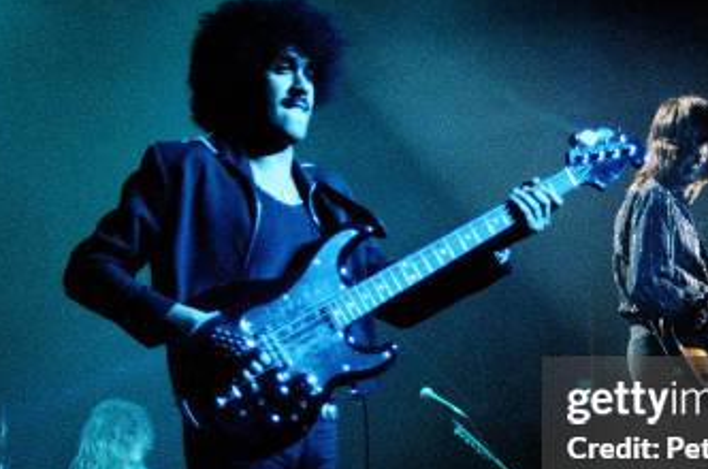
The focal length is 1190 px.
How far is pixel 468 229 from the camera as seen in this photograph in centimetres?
354

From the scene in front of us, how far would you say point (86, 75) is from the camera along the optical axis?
6.80 m

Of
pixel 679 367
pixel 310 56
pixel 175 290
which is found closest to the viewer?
pixel 175 290

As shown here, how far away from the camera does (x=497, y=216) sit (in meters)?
3.56

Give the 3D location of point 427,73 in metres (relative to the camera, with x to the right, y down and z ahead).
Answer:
(0.43, -0.94, 6.97)

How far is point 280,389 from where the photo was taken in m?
2.94

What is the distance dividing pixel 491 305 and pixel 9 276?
283 cm

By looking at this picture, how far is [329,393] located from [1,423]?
3.91 metres

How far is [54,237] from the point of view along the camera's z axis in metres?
7.08

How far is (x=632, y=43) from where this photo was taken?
7.02 m

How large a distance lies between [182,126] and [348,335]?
3.98 m

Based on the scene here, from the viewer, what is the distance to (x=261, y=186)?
330cm

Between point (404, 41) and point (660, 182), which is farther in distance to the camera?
point (404, 41)

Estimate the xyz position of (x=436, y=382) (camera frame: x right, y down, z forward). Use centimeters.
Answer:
(50, 89, 716)

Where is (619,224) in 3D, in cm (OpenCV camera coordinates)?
(104, -4, 461)

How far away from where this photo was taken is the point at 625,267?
4.52 metres

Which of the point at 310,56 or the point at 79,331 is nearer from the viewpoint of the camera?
the point at 310,56

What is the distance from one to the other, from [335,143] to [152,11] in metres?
1.27

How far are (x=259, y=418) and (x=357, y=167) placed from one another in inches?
170

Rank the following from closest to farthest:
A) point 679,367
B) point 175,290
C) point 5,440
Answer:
point 175,290 → point 679,367 → point 5,440

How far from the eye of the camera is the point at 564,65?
275 inches

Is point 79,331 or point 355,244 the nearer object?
point 355,244

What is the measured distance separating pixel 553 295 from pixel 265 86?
13.0 feet
